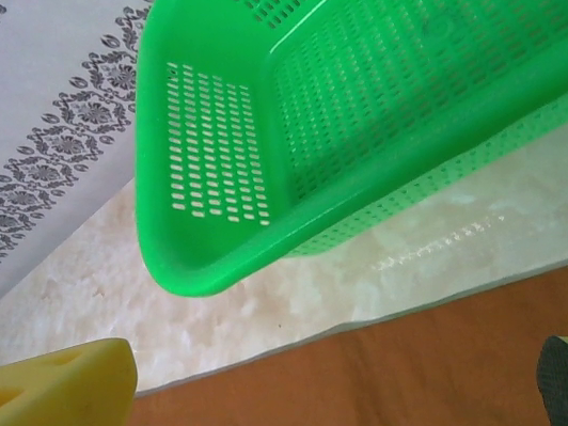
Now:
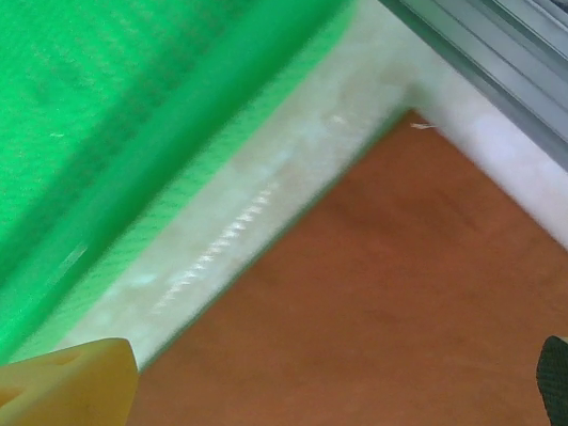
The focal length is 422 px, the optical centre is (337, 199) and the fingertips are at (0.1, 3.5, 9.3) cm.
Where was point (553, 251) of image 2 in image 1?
out of view
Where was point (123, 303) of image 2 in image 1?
[436, 215]
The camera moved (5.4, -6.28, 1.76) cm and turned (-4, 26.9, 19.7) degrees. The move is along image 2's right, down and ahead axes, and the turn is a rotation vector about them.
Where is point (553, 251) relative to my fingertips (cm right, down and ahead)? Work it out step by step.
Same point in image 1: out of view, so can't triangulate
Depth: about 17.0 cm
Right of the camera = (x - centre x) * depth / focal length = (553 - 337) * 17.0 / 422 = 8.7 cm
Down from the camera = (y - centre y) * depth / focal length = (251 - 199) * 17.0 / 422 = 2.1 cm
Offset = (right, down, depth) - fingertips = (8.7, 2.1, 17.0) - (0.1, 3.5, 9.3) = (8.6, -1.4, 7.7) cm
Between the fingers? no
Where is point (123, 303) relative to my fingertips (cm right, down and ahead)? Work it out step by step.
Same point in image 1: (436, 215)
Lens distortion: small
Without the rotation = (436, 215) rotated by (4, -26.9, -19.7) degrees = (232, 186)
Parallax in y = 186 - 303 = -117 px
Pixels from centre = 186 - 199 = -13 px
Depth = (focal length * move down - pixels from centre * move ahead) / parallax = (422 * (-6.28) - (-13) * 1.76) / (-117) = (-2650.16 - (-22.88)) / (-117) = -2627.28 / (-117) = 22.5 cm
Right of the camera: about -11.6 cm
Down from the camera: about 5.6 cm
Offset = (right, down, depth) - fingertips = (-11.6, 5.6, 22.5) - (0.1, 3.5, 9.3) = (-11.7, 2.1, 13.2) cm
Between the fingers? no
